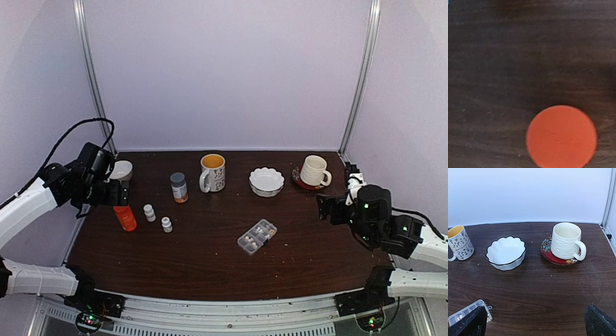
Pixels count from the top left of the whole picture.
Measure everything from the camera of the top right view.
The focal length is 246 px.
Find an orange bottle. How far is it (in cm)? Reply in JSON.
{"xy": [561, 139], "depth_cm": 17.6}
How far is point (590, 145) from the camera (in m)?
0.17
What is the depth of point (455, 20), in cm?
34.1
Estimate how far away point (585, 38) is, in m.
0.31
